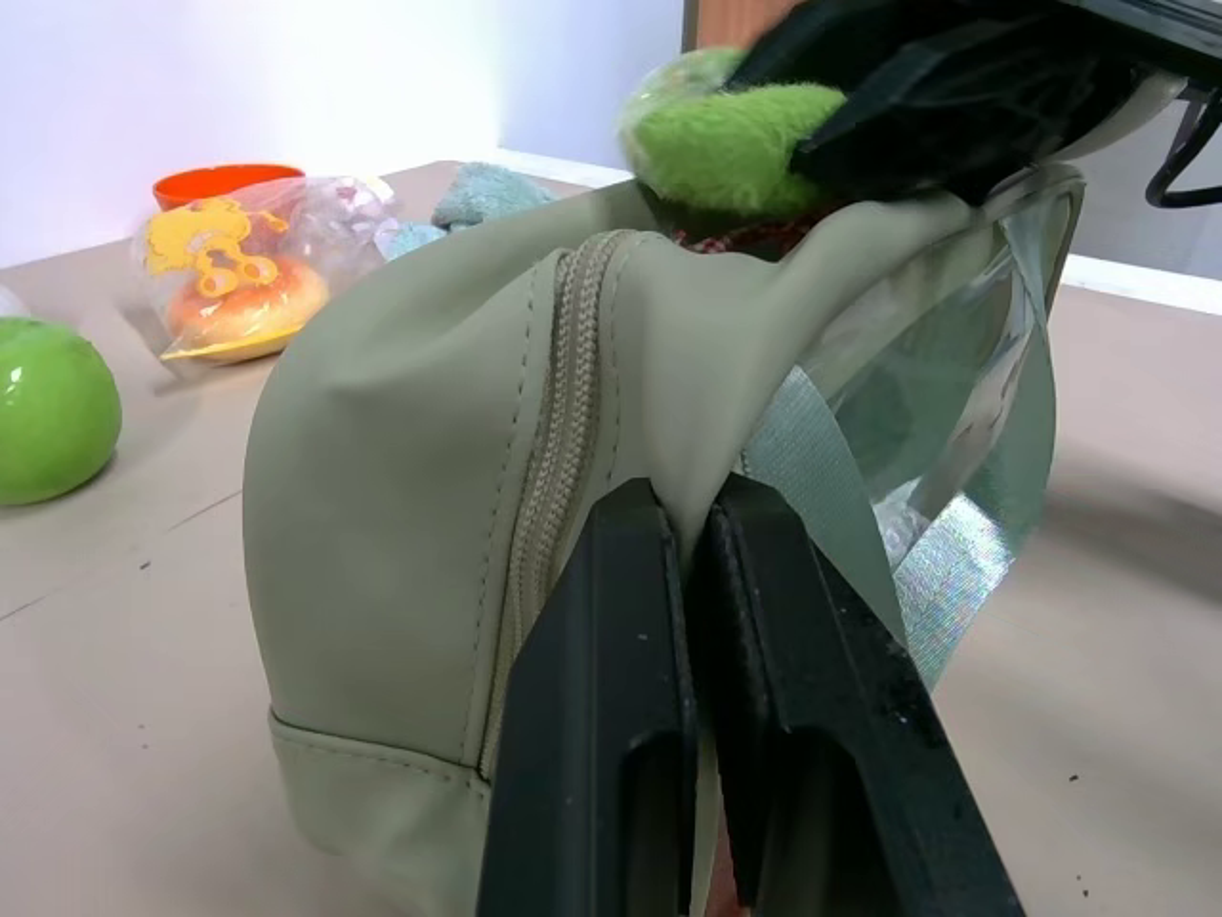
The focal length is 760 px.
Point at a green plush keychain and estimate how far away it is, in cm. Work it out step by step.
Location: (711, 148)
Endpoints: (624, 110), (792, 146)
Span in pixels = sqrt((792 - 624)^2 + (146 - 110)^2) = 172 px
True span ≈ 3.1 cm
Depth = focal length * true span / span in pixels = 760 * 3.1 / 172 = 13.7 cm
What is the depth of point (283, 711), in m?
0.13
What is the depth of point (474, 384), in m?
0.11
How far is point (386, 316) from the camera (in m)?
0.12
